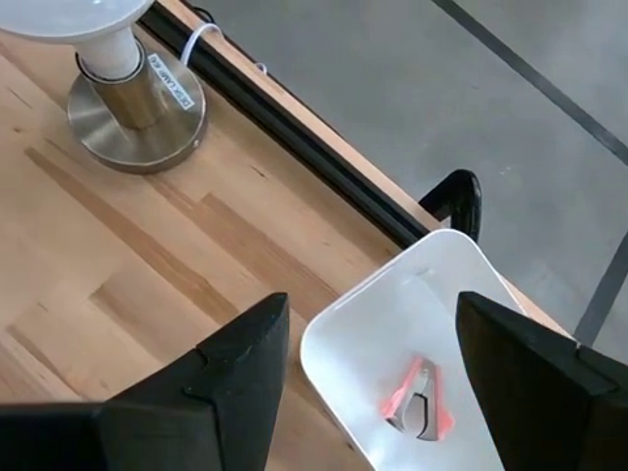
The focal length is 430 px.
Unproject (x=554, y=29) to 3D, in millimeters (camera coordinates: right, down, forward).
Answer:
(1003, -861, 1692)

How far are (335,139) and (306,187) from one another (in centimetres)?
5.3

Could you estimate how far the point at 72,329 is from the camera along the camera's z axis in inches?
11.59

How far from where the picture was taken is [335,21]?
1.496m

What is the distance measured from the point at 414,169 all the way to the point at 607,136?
33.55 inches

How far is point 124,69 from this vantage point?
262mm

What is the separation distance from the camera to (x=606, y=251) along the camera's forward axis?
55.47 inches

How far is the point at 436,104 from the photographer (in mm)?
1467

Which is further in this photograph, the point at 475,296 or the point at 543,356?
the point at 475,296

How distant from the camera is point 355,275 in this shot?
13.34 inches

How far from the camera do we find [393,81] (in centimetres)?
146.3

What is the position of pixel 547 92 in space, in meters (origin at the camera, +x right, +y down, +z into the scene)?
(0.909, -0.557, 1.582)

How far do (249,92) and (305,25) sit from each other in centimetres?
127.5

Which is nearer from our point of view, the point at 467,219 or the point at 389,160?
the point at 467,219

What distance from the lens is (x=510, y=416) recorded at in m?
0.078

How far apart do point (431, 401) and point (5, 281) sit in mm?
305

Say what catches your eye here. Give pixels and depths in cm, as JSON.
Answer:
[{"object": "pink-red staple remover", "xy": [416, 401], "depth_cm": 30.0}]

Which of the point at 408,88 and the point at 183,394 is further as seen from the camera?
the point at 408,88
